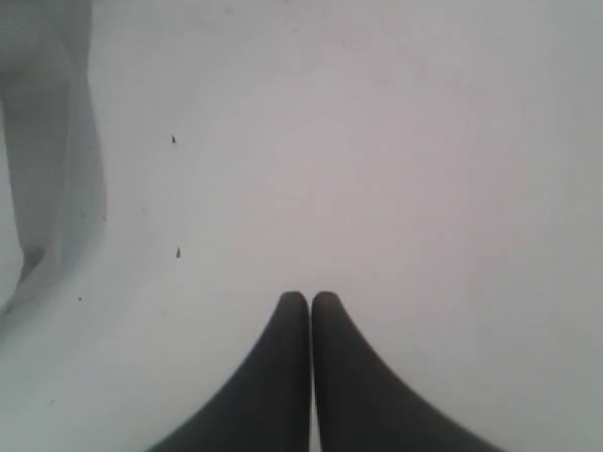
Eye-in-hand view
1. What depth does the camera see point (459,151) at? Answer in millimetres. Roughly is fine.
Around 270 millimeters
2. Hey, which is nearer the camera, point (72,227) or point (274,366)?
Point (274,366)
3. Give me the depth of point (473,284). Answer in millimetres. Roughly is fine.
Around 274 millimeters
